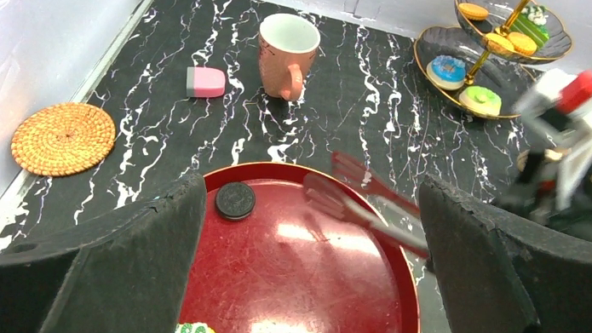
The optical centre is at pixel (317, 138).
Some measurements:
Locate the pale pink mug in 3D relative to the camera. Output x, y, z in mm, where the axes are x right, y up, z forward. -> [-37, 139, 505]
